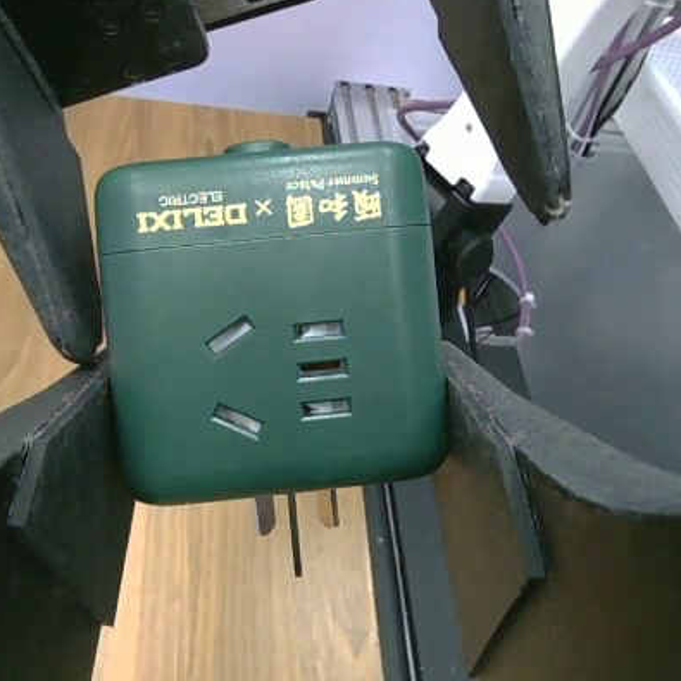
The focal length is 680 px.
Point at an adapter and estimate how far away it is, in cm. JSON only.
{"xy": [266, 271], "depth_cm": 10.9}
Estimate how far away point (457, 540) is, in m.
0.113
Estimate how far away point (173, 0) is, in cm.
15.5
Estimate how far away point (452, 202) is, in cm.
46.0
